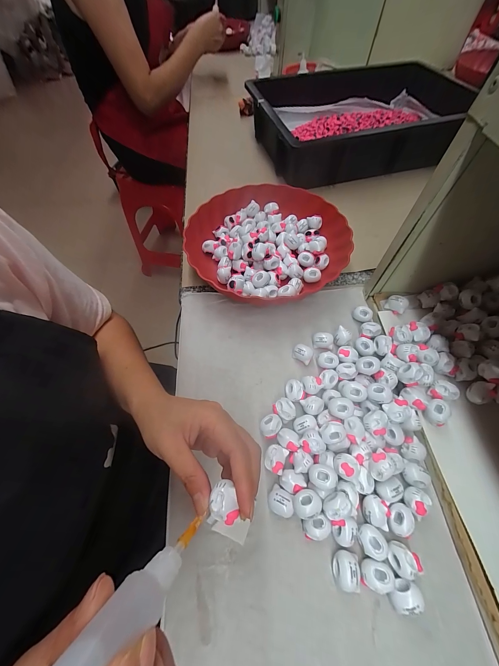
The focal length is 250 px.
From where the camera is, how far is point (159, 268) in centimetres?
128.0

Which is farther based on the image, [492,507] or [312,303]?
[312,303]

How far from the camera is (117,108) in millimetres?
716

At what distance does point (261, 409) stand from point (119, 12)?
91.7 centimetres

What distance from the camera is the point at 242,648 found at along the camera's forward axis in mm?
199

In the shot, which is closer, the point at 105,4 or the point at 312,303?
the point at 312,303

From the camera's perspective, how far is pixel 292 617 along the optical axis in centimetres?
20.8

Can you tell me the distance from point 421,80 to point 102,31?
0.774m

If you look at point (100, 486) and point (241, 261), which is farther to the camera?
point (241, 261)

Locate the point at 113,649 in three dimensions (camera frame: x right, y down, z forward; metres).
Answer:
(-0.054, 0.125, 0.098)

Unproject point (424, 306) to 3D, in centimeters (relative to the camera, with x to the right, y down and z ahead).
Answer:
(23.8, -3.7, 33.7)

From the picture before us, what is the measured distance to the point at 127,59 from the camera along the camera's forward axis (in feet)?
2.010

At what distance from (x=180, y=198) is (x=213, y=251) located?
729 mm

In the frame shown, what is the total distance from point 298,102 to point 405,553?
0.832m

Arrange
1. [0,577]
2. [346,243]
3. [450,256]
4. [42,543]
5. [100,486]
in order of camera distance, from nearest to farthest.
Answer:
[0,577], [42,543], [100,486], [450,256], [346,243]

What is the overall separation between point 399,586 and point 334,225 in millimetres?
424

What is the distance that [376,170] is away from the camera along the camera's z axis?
0.503 m

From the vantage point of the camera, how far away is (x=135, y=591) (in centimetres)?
11.5

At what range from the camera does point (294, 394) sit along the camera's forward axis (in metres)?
0.284

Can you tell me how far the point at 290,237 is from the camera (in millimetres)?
381

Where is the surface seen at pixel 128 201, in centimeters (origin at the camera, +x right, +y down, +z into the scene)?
(-52.1, -56.6, 105.0)

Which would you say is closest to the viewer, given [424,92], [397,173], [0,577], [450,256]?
[0,577]

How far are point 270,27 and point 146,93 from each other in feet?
2.395
